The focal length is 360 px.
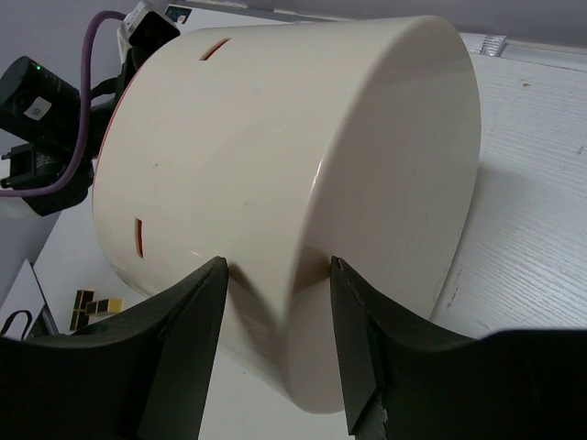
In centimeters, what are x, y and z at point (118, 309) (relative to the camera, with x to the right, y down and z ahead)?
(-29.8, 14.3, 60.7)

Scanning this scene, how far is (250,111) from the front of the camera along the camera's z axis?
0.504ft

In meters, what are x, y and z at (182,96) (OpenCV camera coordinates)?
(-0.058, -0.067, 0.186)

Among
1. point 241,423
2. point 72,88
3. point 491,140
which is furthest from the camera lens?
point 241,423

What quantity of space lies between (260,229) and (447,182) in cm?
14.6

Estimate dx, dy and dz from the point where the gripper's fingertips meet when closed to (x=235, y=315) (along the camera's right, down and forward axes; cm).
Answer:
(-1.9, 2.2, 0.5)

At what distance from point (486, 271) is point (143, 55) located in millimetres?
368

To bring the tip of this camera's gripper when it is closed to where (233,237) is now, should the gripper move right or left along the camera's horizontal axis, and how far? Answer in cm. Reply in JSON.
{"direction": "left", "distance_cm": 1.8}

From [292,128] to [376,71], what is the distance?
0.038 m

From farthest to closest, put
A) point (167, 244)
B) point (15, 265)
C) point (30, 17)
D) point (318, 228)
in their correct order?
point (15, 265) > point (30, 17) > point (167, 244) > point (318, 228)

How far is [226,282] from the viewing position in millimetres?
144

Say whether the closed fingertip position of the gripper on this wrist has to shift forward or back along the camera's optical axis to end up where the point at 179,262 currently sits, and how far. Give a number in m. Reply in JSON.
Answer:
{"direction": "forward", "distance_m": 0.025}

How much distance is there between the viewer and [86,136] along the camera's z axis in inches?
14.40

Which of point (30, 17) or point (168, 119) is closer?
point (168, 119)

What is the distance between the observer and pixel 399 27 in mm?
146

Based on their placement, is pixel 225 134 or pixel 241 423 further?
pixel 241 423

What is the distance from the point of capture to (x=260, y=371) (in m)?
0.161

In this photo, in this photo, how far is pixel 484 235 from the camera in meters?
0.319

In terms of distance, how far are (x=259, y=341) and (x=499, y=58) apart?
36.9 centimetres

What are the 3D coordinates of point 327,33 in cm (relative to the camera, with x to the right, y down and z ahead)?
(1.5, -8.7, 16.1)

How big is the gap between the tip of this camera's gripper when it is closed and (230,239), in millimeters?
22

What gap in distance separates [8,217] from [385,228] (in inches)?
17.54

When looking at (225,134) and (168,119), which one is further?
(168,119)

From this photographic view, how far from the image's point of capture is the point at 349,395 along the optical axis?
0.099 metres

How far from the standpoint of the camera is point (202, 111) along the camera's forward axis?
17.3cm

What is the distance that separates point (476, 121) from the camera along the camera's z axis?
240 mm

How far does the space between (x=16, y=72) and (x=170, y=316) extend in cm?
37.5
